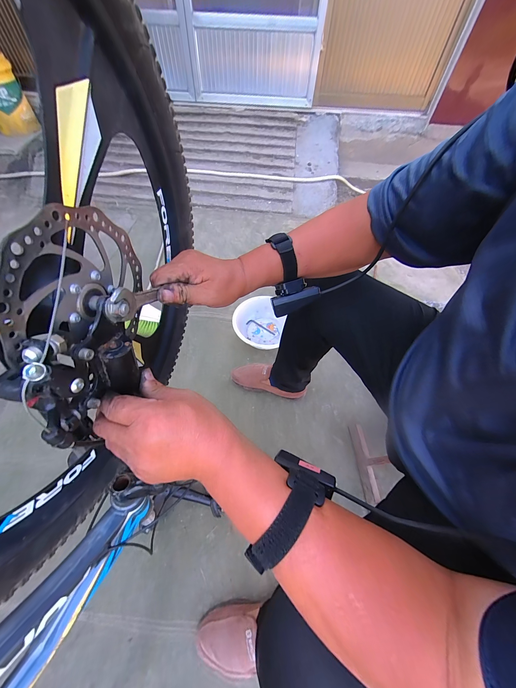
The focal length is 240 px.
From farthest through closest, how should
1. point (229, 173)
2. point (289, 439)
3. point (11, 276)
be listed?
point (229, 173) > point (289, 439) > point (11, 276)

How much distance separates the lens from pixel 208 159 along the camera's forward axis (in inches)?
62.54

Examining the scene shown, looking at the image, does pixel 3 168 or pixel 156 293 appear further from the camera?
pixel 3 168

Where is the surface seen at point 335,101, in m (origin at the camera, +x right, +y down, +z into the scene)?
(0.538, -1.690, 1.676)

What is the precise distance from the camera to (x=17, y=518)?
0.733 ft

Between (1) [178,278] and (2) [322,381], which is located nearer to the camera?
(1) [178,278]

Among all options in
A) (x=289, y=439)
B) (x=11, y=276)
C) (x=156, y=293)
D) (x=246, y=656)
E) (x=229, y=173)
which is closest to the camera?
(x=11, y=276)

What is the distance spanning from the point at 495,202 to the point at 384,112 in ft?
6.59

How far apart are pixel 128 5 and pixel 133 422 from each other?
13.82 inches

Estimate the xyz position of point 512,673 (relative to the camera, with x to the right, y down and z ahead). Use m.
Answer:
(0.126, 0.163, 0.119)

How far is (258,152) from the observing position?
1558mm

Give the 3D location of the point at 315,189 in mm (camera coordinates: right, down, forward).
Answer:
(358, -951, 1483)

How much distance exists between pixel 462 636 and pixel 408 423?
7.01 inches

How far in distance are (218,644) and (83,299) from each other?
2.299 feet

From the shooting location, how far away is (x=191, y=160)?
5.192ft

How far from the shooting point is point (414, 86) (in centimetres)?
152.0

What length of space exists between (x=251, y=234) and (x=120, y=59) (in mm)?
1256

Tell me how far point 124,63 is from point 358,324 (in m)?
0.47

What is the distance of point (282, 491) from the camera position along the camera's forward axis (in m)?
0.21

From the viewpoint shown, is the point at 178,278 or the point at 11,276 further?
the point at 178,278

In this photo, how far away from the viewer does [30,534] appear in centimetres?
23.0

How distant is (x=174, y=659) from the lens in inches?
19.48

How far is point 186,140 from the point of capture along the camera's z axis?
1568mm
